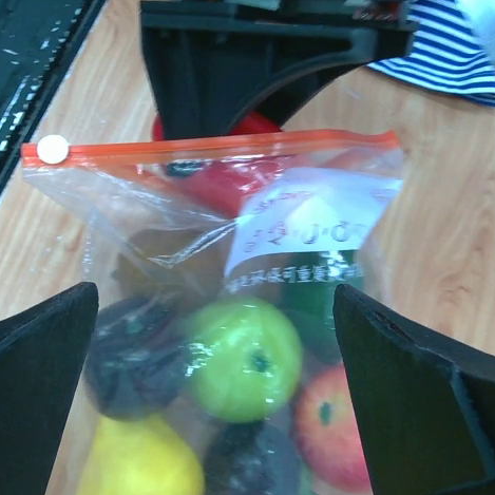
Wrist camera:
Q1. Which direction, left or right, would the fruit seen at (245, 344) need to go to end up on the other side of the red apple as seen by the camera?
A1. right

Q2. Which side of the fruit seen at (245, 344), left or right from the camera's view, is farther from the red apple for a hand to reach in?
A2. left

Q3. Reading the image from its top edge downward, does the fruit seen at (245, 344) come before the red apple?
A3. yes

